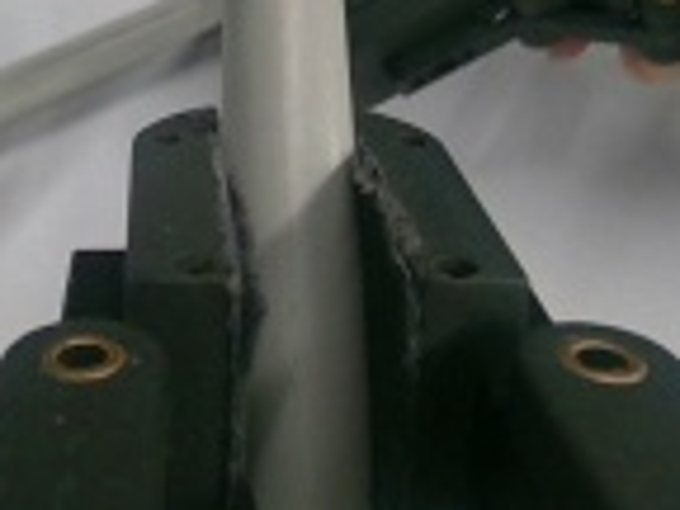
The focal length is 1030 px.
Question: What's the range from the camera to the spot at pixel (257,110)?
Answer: ~10.4cm

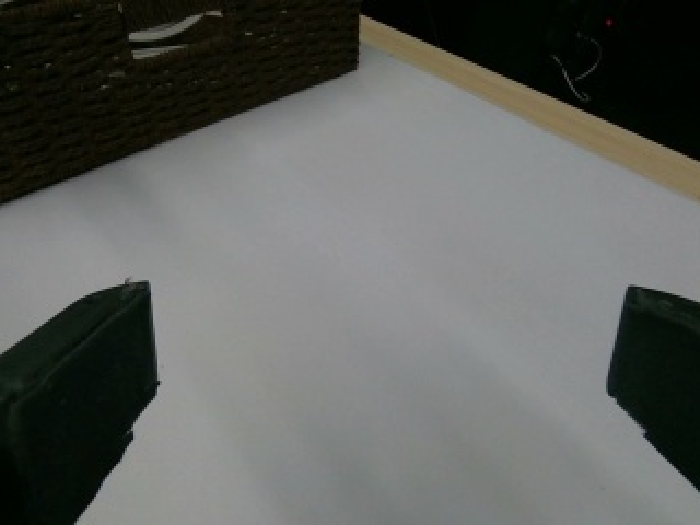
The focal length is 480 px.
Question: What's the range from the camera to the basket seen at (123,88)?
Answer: ~35.8cm

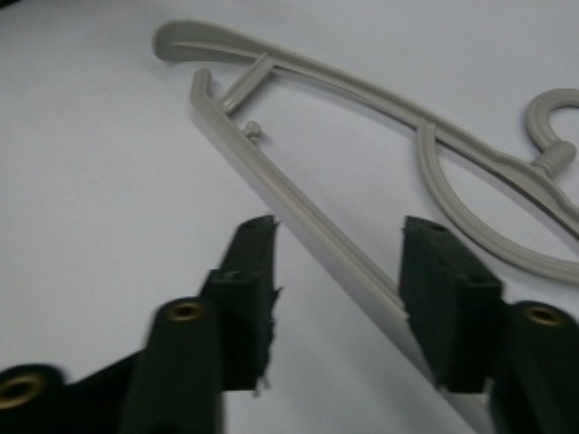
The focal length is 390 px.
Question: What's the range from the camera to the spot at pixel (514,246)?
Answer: ~17.7cm

